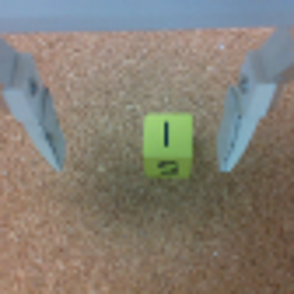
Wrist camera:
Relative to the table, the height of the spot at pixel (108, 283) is 0.0 centimetres.
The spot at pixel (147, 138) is 3.6 centimetres above the table.
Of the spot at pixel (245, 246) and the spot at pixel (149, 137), the spot at pixel (149, 137) is higher.
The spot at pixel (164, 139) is 3.4 centimetres above the table.
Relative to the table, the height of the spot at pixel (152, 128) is 3.6 centimetres.
